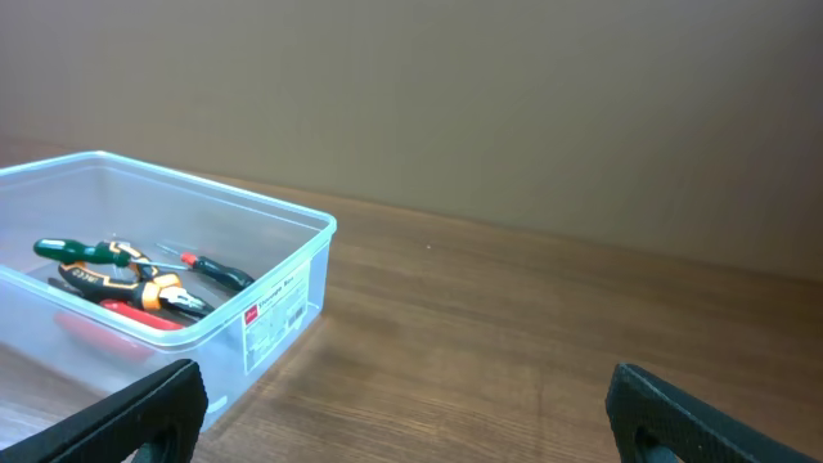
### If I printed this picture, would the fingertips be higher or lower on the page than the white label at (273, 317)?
lower

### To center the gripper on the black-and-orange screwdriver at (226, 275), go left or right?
left

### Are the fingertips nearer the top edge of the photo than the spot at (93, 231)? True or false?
false

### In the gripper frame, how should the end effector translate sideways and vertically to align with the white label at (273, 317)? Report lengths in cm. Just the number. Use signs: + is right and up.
-10.1, -11.6

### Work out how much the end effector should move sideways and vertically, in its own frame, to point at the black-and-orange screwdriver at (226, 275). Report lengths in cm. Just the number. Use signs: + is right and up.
-17.9, -13.9

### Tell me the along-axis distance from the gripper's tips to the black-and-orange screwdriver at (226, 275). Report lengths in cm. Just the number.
28.0

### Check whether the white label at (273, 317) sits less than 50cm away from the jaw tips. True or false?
true

